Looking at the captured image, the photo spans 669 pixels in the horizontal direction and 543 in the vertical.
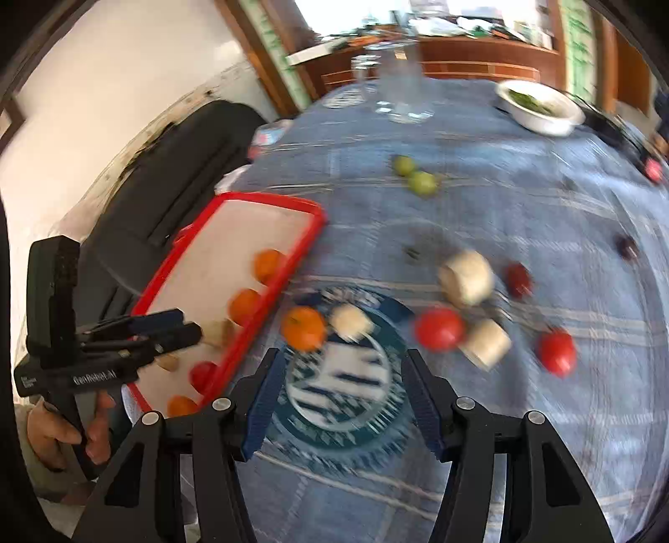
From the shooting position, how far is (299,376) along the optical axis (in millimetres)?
205

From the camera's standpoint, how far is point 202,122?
35.00 inches

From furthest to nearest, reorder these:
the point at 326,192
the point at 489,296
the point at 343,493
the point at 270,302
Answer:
the point at 326,192 > the point at 270,302 > the point at 489,296 > the point at 343,493

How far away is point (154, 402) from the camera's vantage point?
0.733 feet

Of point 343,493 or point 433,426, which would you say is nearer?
point 433,426

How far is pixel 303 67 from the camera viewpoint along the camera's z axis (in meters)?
0.938

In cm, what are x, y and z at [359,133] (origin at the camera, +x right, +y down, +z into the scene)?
(3.3, -26.7, 38.8)

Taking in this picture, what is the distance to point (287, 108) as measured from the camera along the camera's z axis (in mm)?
1289

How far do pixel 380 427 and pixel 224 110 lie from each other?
1.384 metres

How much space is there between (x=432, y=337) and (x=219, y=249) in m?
0.290

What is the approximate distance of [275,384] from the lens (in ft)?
0.329

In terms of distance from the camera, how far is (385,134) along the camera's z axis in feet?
1.190

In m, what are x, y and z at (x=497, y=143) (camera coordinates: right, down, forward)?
(0.195, -0.179, 0.240)

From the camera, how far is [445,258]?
214 mm

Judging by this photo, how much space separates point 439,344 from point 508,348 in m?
0.054

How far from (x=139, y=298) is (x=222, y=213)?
0.711m

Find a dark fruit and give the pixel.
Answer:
(626, 247)

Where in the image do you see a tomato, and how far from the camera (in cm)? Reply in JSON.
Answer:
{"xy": [439, 329], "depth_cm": 16.4}

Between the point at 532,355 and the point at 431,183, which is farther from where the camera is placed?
the point at 431,183
